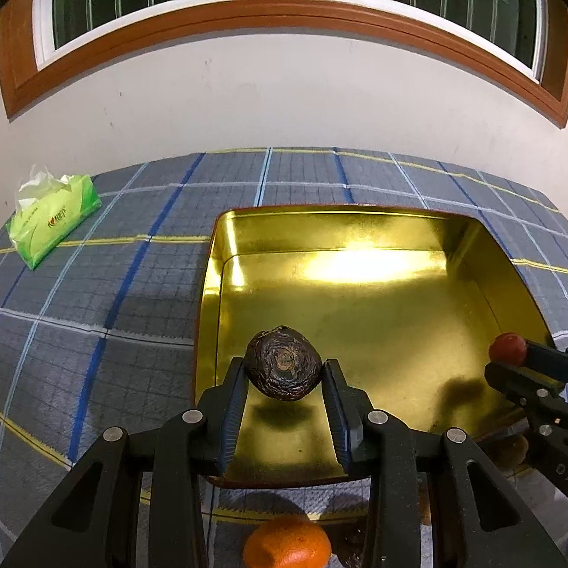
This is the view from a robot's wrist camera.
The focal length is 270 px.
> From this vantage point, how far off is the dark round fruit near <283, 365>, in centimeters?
10.8
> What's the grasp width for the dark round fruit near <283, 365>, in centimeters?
3.3
